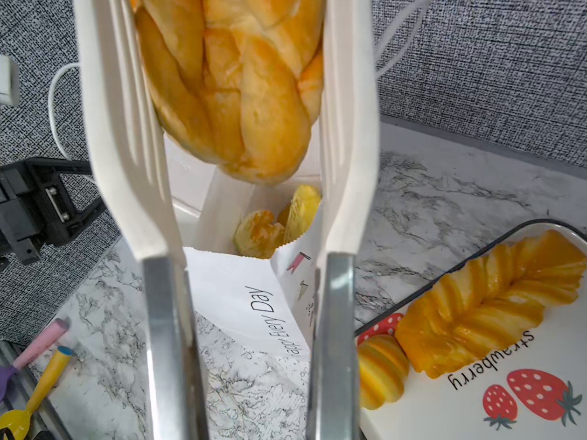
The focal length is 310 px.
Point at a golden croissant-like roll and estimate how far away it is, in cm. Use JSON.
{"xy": [486, 303], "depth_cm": 36.7}
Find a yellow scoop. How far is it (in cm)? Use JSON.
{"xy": [13, 419], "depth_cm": 50.5}
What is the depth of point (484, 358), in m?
0.37
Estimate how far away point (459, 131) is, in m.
0.53
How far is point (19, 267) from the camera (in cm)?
58.1
